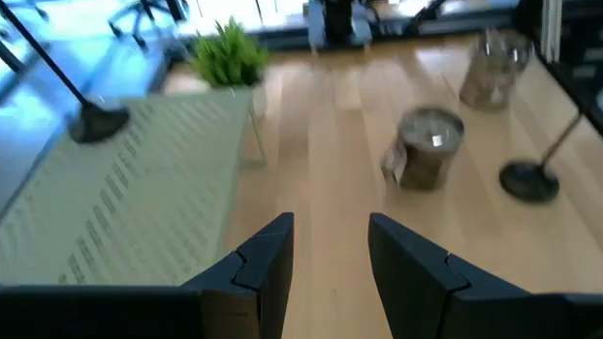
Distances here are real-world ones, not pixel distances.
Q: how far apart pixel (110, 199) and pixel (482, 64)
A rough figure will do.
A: about 51 cm
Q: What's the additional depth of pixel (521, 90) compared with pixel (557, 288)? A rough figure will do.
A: about 19 cm
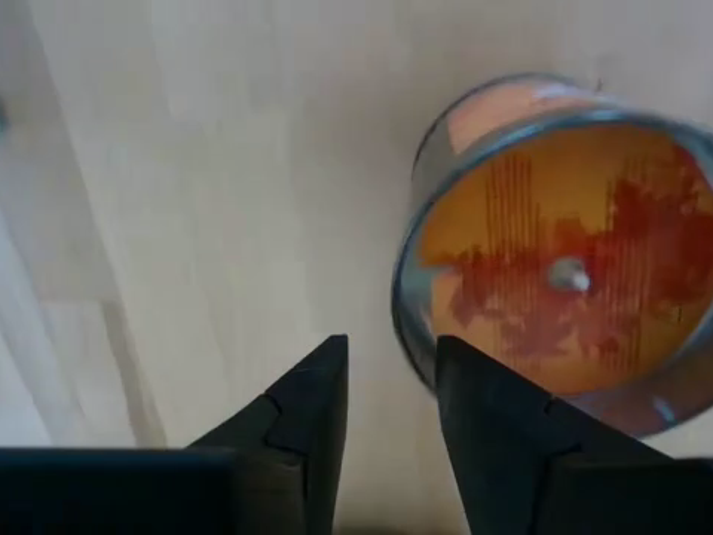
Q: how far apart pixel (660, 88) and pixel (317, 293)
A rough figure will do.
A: about 14 cm
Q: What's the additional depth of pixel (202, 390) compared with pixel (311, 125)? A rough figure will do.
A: about 6 cm
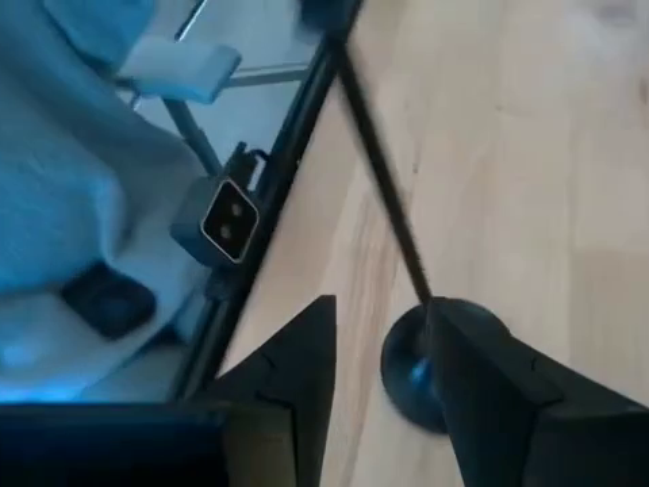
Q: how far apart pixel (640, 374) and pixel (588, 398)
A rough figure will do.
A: about 17 cm
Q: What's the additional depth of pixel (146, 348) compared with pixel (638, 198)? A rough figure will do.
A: about 33 cm
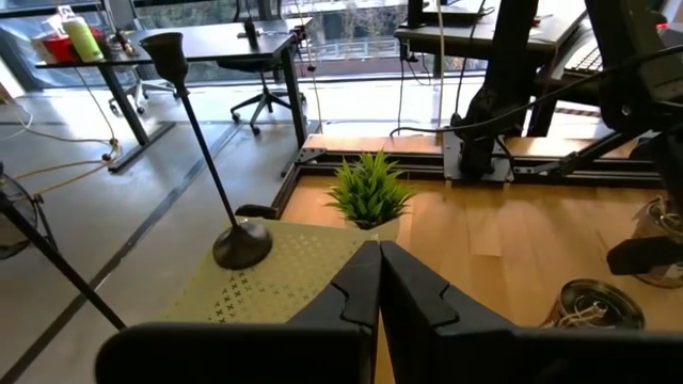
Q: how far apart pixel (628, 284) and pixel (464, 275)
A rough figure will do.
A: about 22 cm
